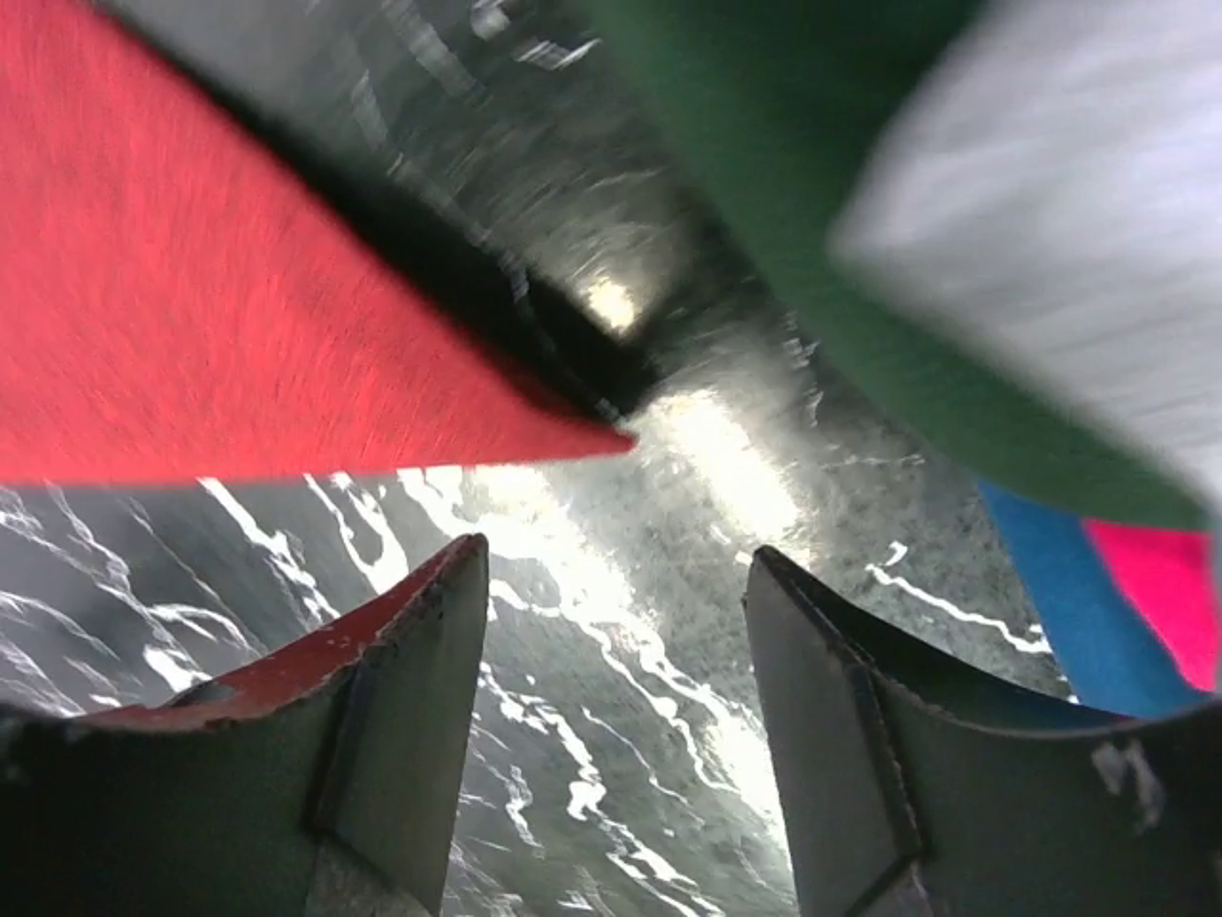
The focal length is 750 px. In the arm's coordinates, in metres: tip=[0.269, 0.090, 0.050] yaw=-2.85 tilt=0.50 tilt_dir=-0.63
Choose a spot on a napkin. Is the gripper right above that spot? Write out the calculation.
Napkin: at (210, 287)
Spot straight below the gripper: (662, 472)
Error right in the image ~ -0.114 m
Error up in the image ~ 0.041 m
Image right, in the arm's axes = (cos(yaw), sin(yaw)) = (cos(-2.85), sin(-2.85)) = (-0.958, -0.287)
Image up, in the arm's axes = (-sin(yaw), cos(yaw)) = (0.287, -0.958)
Move = error right * image right + error up * image up = -0.114 * (-0.958, -0.287) + 0.041 * (0.287, -0.958) = (0.121, -0.007) m
Goal = tip + move = (0.269, 0.090) + (0.121, -0.007) = (0.390, 0.083) m
Distance to move = sqrt(0.121**2 + (-0.007)**2) = 0.121 m
Lined up (within 0.02 m)? 0.121 >= 0.02, so no
